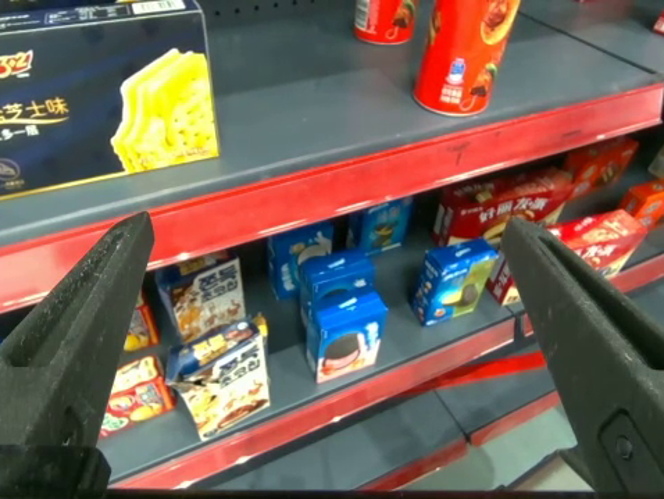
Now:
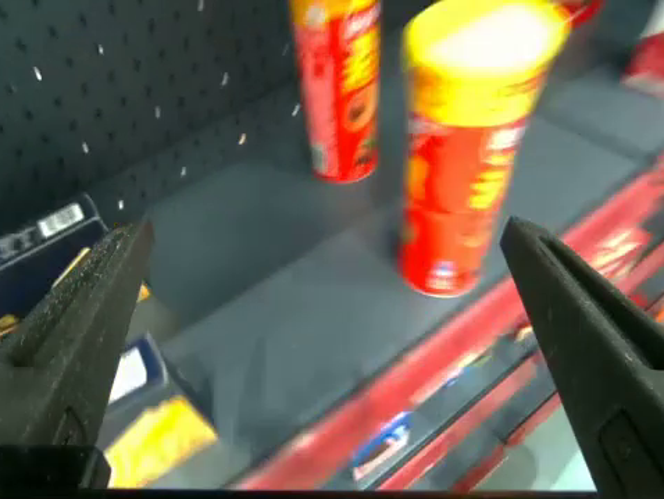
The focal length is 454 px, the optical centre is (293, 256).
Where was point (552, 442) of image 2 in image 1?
[511, 456]
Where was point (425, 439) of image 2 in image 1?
[390, 366]
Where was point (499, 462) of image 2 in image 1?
[459, 457]
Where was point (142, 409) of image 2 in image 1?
[168, 42]
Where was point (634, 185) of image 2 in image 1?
[643, 89]
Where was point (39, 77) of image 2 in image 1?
out of view
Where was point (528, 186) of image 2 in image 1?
[545, 72]
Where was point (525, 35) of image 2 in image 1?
out of view
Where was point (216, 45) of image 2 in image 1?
out of view
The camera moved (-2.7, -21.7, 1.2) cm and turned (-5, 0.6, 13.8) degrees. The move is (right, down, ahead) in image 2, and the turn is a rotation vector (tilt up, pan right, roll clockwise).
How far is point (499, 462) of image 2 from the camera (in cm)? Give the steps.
Same point in image 1: (459, 457)
Lens distortion: small
With the camera's turn undone = (459, 457) rotated by (5, -0.6, -13.8) degrees = (486, 368)
Parallax in y = 368 - 462 = -94 px
Pixels from centre = 368 - 256 = 112 px
Depth = (focal length × move down - pixels from centre × move ahead) / parallax = (454 × (-21.7) - 112 × 1.2) / (-94) = (-9851.8 - 134.4) / (-94) = -9986.2 / (-94) = 106.2 cm
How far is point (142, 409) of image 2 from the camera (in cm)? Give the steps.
Same point in image 1: (168, 42)
Lens distortion: small
With the camera's turn undone = (168, 42) rotated by (5, -0.6, -13.8) degrees = (103, 30)
Parallax in y = 30 - 409 = -379 px
Pixels from centre = 30 - 256 = -226 px
Depth = (focal length × move down - pixels from centre × move ahead) / parallax = (454 × (-21.7) - (-226) × 1.2) / (-379) = (-9851.8 - (-271.2)) / (-379) = -9580.6 / (-379) = 25.3 cm
